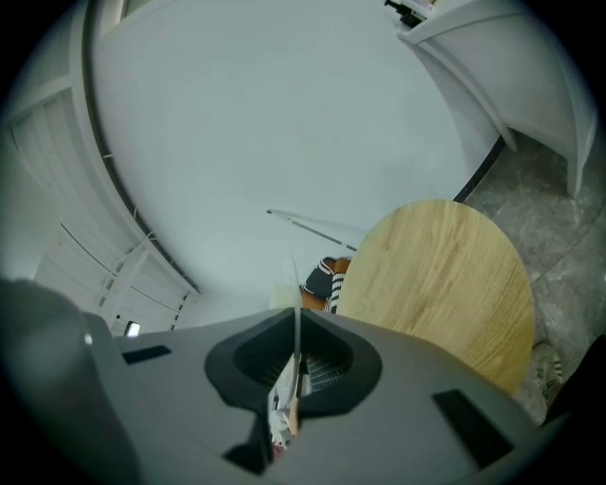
Judging by depth only, is point (169, 253) nearer to the viewer than point (435, 242)? True or false?
False

Camera distance of point (343, 275)? Reply in plain English.
Seen from the camera, point (343, 275) lies at a depth of 40.5 in.

Give the 3D distance separating point (381, 164) and point (435, 242). Reply in plain English.
The straight-line distance between point (381, 164) and point (435, 242) is 19.8 in.

how far away is point (381, 164) from the camera in this shot
Reply in plain English.
In camera coordinates, point (381, 164) has a depth of 22.2 in.

Order point (195, 265) and point (340, 224) by distance to the camera: which is closest? Reply in plain English.
Between point (340, 224) and point (195, 265), the nearer to the camera turns out to be point (340, 224).

